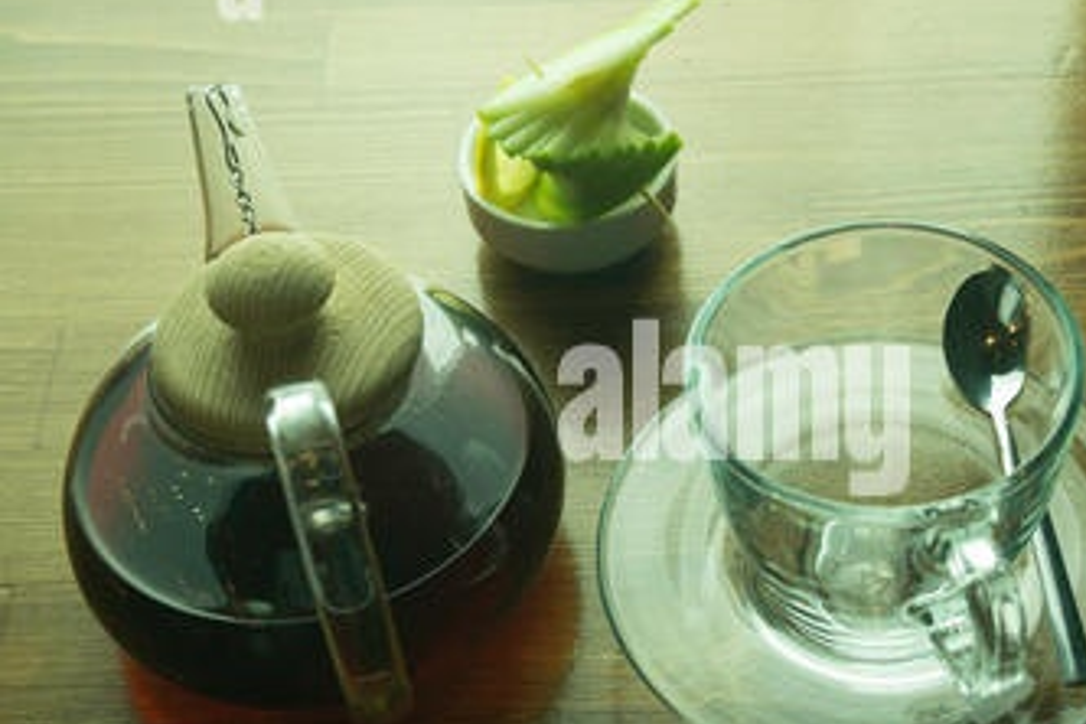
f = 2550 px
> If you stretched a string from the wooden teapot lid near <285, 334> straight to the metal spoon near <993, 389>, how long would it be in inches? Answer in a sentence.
The straight-line distance between the wooden teapot lid near <285, 334> and the metal spoon near <993, 389> is 7.6 inches.
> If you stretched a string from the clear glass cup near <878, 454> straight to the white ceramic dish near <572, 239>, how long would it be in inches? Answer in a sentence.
The straight-line distance between the clear glass cup near <878, 454> and the white ceramic dish near <572, 239> is 4.4 inches.
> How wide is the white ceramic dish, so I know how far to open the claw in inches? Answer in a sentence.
The white ceramic dish measures 2.2 inches across.
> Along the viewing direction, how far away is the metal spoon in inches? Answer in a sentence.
The distance between the lens and the metal spoon is 26.6 inches.
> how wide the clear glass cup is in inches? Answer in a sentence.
In reality, the clear glass cup is 3.8 inches wide.
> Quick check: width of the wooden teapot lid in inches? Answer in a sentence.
The physical width of the wooden teapot lid comes out to 2.5 inches.
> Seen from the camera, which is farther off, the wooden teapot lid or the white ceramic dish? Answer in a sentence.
Between the wooden teapot lid and the white ceramic dish, the greater distance from the camera belongs to the white ceramic dish.
